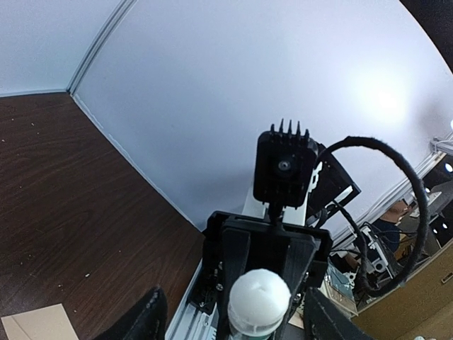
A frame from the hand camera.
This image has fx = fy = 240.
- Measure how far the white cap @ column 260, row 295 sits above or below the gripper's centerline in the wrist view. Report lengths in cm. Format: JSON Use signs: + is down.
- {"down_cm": -1.4}
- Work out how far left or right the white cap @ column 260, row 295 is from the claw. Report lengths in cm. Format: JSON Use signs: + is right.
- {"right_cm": 0.9}
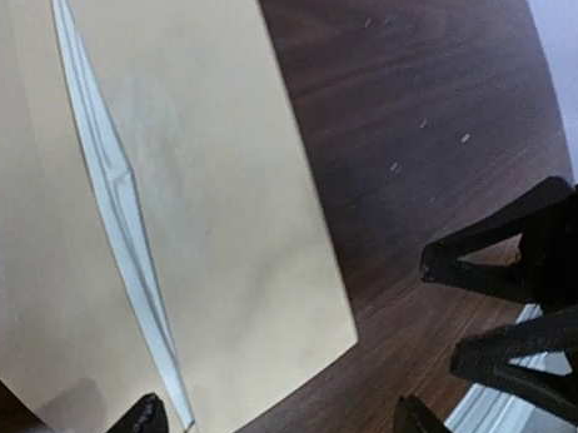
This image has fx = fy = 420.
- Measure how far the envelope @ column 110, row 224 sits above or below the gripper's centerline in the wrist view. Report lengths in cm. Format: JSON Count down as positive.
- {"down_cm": -2.3}
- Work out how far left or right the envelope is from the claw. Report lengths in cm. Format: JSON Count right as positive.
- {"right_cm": -5.8}
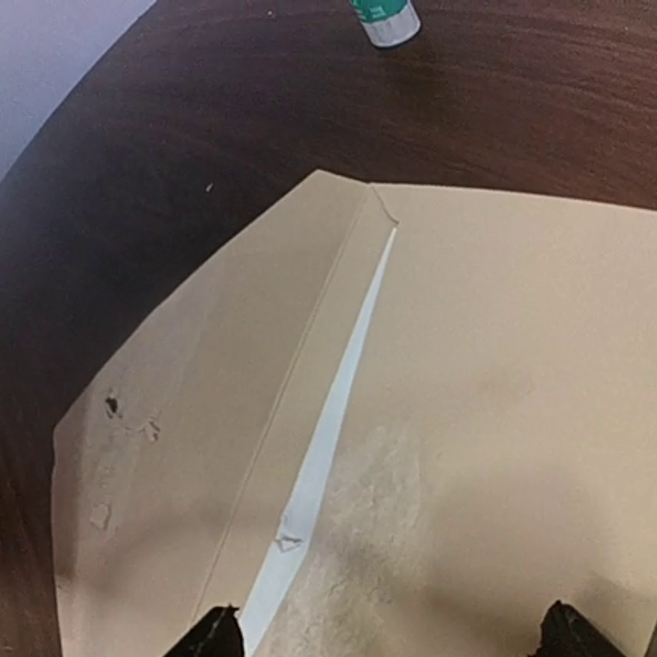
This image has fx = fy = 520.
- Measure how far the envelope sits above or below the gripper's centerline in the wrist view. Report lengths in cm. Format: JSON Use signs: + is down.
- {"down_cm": -2.3}
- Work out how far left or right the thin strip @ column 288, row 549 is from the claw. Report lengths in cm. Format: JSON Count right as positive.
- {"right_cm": -2.5}
